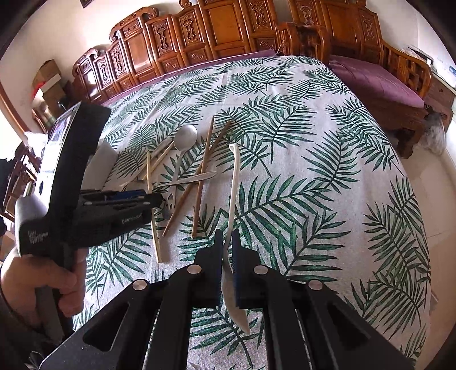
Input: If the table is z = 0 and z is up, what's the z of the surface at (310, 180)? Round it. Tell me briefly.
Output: Relative to the table, the height of the surface at (310, 180) is 0 cm.
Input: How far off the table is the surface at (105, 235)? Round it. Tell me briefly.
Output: Measured up from the table, the surface at (105, 235) is at 9 cm.
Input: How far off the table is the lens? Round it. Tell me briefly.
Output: The lens's height over the table is 17 cm.
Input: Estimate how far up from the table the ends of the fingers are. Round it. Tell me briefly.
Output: The fingertips are 5 cm off the table.
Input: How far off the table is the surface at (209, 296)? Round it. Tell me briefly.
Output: Measured up from the table, the surface at (209, 296) is at 9 cm.
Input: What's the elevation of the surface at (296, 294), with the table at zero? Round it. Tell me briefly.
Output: Measured up from the table, the surface at (296, 294) is at 8 cm.
